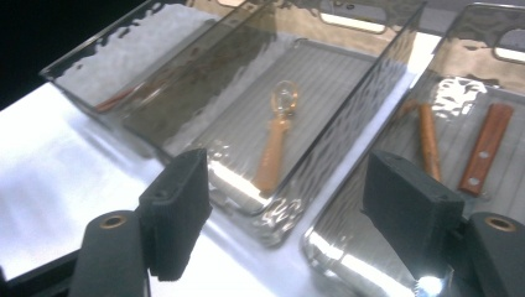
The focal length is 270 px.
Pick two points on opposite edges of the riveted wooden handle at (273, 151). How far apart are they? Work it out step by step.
Actual size ≈ 7.8 cm
Edge pixels: (262, 191), (284, 118)
Size in pixels = √((284 - 262)² + (191 - 118)²) = 76 px
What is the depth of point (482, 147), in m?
0.225
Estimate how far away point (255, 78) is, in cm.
34.4
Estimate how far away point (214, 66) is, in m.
0.286
